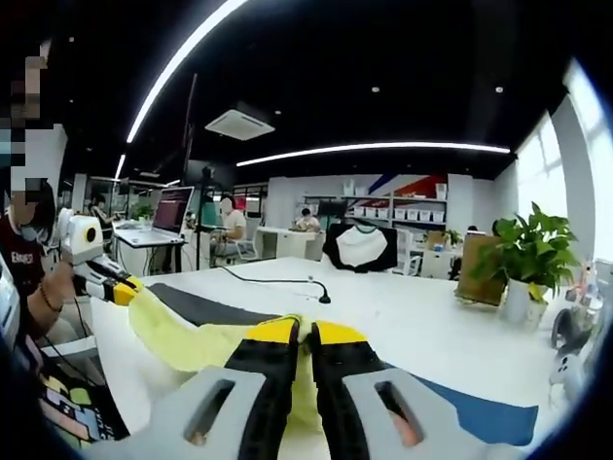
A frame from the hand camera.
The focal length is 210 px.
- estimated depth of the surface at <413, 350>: 0.329 m
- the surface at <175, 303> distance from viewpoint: 0.439 m
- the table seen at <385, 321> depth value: 0.478 m
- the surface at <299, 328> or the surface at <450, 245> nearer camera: the surface at <299, 328>
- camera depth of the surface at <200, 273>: 0.747 m
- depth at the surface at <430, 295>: 0.679 m
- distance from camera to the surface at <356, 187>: 5.472 m
